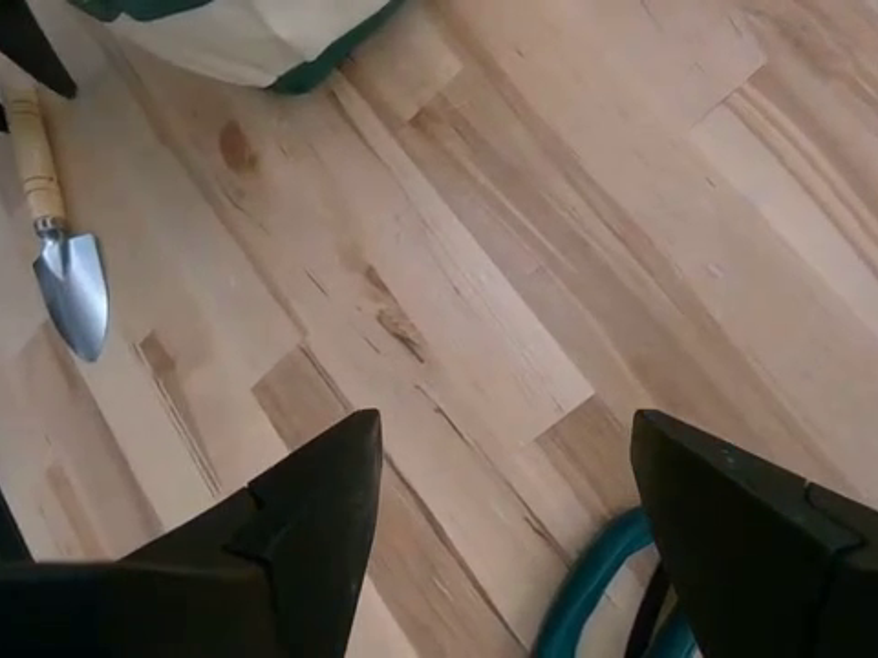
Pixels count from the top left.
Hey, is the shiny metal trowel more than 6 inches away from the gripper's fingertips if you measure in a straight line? yes
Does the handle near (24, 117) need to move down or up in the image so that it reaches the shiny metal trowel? down
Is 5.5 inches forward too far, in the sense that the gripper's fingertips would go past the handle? no
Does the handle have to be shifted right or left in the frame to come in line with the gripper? right
